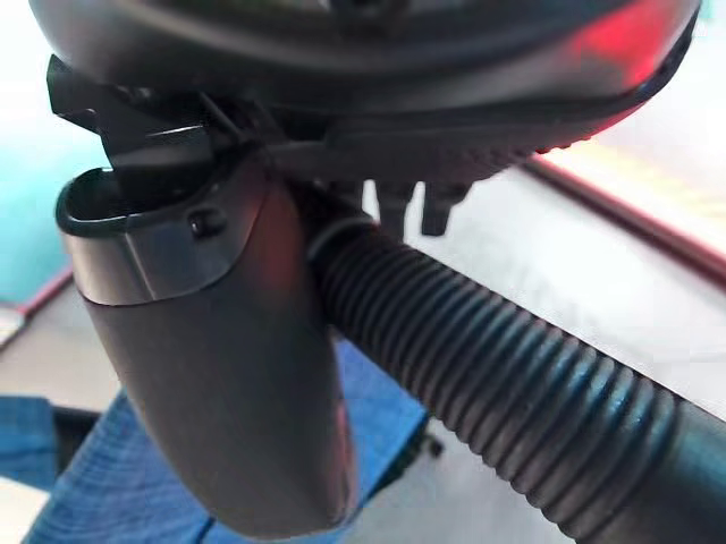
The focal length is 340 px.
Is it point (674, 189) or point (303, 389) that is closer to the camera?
point (303, 389)

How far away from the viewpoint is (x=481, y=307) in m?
0.069

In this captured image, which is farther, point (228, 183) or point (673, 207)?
point (673, 207)

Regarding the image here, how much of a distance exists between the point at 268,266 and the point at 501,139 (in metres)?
0.049

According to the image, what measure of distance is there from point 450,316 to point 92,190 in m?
0.070

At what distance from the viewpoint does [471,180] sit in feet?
0.262

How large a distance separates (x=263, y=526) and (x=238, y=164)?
3.16 inches

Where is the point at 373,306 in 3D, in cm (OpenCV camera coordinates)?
(0.3, 0.5, 7.8)

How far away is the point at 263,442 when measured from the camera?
0.073m

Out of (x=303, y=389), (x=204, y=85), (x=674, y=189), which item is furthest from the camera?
(x=674, y=189)

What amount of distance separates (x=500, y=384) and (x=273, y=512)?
0.060 meters

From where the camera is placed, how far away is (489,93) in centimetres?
5.3

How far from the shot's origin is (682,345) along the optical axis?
25.80 inches

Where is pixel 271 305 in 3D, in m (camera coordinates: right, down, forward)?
(-0.018, 0.004, 0.067)

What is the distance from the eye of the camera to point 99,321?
60 mm

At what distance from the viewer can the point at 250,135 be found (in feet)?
0.206

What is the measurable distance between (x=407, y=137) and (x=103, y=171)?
55mm

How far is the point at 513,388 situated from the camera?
60 mm

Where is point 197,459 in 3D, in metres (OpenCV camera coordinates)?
(-0.034, 0.037, 0.071)

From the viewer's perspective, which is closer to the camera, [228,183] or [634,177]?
[228,183]

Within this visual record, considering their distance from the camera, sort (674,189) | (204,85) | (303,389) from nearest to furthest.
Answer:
(204,85) < (303,389) < (674,189)

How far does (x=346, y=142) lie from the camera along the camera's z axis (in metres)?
0.064

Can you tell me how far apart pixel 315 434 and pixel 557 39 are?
83 millimetres
